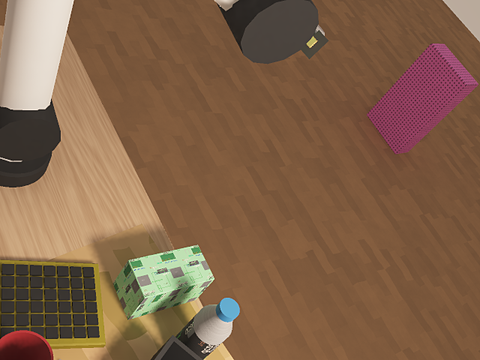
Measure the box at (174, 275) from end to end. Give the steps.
Real size: about 14.3 cm
Edges: (117, 293), (208, 266)
Size in pixels = sqrt((208 - 117)^2 + (293 - 266)^2) = 95 px
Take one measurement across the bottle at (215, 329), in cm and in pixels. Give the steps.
Real size: about 5.2 cm
Edges: (198, 312), (225, 339)
Size in pixels = sqrt((225 - 198)^2 + (339 - 312)^2) = 38 px
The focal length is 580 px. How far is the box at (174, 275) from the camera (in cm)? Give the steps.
Depth = focal length * real size / size in pixels = 580 * 14.3 / 95 = 87.3 cm
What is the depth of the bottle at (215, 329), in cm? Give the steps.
Depth = focal length * real size / size in pixels = 580 * 5.2 / 38 = 79.4 cm
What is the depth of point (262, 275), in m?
2.183
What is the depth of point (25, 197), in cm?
91.2
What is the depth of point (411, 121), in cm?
305.2
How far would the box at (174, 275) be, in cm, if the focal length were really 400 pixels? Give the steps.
Depth = focal length * real size / size in pixels = 400 * 14.3 / 95 = 60.2 cm
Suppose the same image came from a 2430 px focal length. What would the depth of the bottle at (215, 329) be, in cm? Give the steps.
Depth = focal length * real size / size in pixels = 2430 * 5.2 / 38 = 332.5 cm
